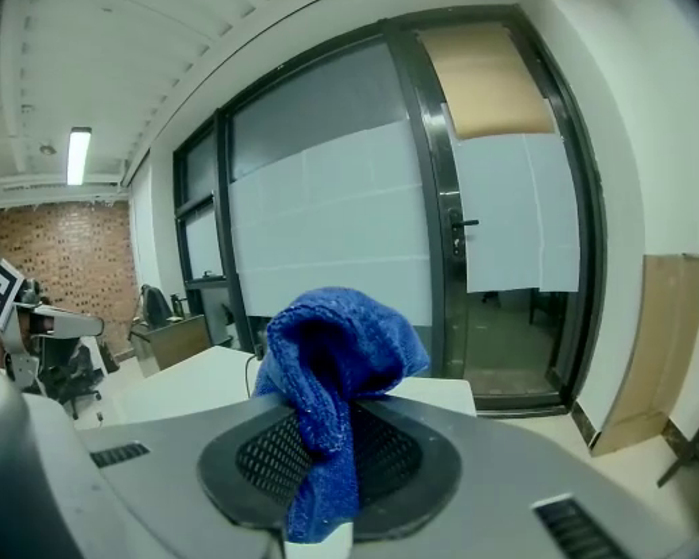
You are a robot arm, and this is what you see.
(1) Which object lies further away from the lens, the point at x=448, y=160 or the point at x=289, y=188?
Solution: The point at x=289, y=188.
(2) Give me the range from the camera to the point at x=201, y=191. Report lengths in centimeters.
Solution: ~166.6 cm.
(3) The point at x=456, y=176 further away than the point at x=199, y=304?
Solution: No.
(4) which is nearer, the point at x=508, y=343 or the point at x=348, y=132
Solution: The point at x=508, y=343.
